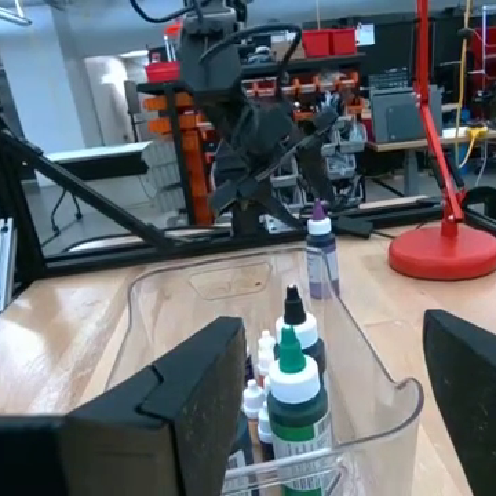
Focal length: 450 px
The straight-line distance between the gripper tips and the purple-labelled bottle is 42.3cm.
